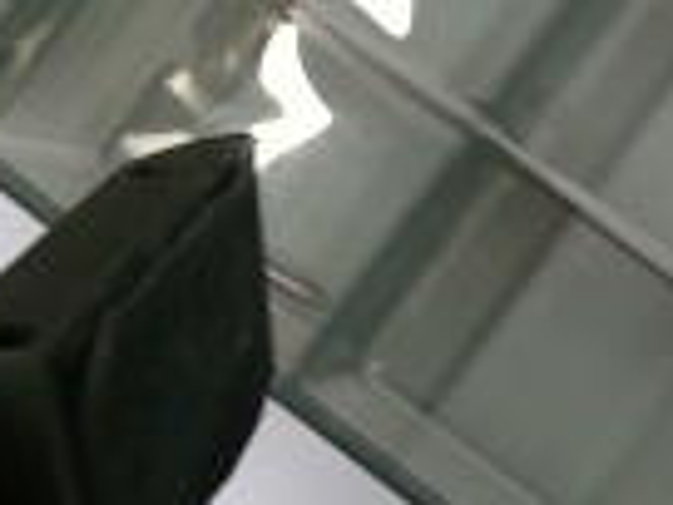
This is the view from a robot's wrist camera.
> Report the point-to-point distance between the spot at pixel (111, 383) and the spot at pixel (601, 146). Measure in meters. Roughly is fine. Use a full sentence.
A straight line from the spot at pixel (111, 383) to the spot at pixel (601, 146) would be 0.13 m long.
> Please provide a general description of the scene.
A dark gripper finger extends from the lower left over a translucent, greyish container divided into compartments. A small, thin, slender object is partly visible beside the finger. A pale surface can be seen beyond the edge of the container.
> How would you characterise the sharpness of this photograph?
The photograph is blurry and lacks fine detail.
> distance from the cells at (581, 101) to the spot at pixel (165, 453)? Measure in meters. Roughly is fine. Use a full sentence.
Going straight from the cells at (581, 101) to the spot at pixel (165, 453) covers 0.12 m.
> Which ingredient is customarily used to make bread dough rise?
Yeast.
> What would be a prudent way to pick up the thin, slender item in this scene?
Grip it gently across its narrow width.
